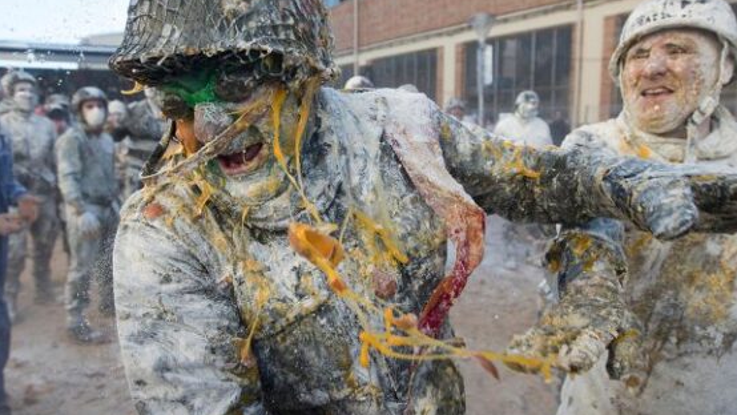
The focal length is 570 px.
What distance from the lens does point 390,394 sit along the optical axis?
1458mm

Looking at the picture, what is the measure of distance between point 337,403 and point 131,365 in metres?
0.49

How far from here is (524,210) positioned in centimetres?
177

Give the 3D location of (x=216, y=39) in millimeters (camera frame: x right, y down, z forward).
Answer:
(-327, -363, 1258)

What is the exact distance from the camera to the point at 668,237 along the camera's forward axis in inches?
47.9

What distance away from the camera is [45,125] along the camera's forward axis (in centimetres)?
748

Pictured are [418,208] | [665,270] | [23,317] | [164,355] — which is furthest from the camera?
[23,317]

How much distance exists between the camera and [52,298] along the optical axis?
7464mm

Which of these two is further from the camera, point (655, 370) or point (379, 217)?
point (655, 370)

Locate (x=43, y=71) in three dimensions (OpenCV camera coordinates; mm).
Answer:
(-5047, -2122, 9199)

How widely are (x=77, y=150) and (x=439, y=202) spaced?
588cm

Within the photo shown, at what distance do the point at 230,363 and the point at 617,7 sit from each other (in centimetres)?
1365

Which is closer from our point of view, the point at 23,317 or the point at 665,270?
the point at 665,270

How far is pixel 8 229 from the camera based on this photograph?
14.4 ft

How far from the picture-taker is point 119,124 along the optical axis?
729 centimetres

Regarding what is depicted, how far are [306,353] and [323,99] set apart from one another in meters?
0.68

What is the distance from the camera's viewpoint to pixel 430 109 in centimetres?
170

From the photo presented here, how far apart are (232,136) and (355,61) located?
2126 cm

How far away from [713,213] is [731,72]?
4.24ft

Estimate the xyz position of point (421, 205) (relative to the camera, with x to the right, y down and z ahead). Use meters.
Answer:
(0.14, -0.01, 1.53)

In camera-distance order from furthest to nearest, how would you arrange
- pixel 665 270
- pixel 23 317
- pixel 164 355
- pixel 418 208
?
pixel 23 317 > pixel 665 270 > pixel 418 208 > pixel 164 355

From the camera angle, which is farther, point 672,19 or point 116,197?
point 116,197

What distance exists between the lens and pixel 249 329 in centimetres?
138
